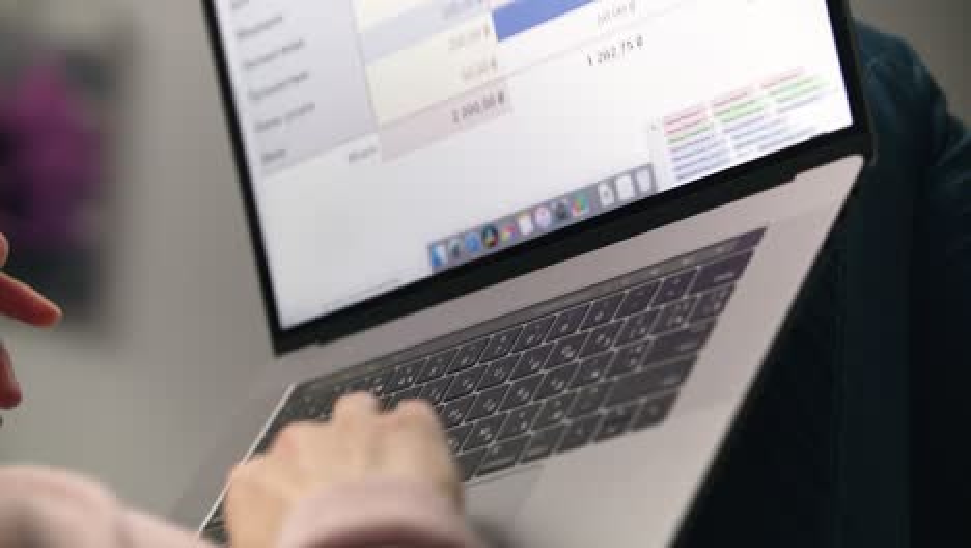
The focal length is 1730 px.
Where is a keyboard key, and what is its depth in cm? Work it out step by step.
Pixel: (650, 382)
Edge pixels: (606, 401), (694, 366)
Span in the image = sqrt((694 - 606)**2 + (401 - 366)**2) = 95 px
Physical span ~ 4.0 cm
Depth = focal length * physical span / span in the image = 1730 * 4.0 / 95 = 72.8 cm
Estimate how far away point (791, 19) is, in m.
0.884
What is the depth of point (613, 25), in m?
0.942
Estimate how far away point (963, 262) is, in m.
0.921
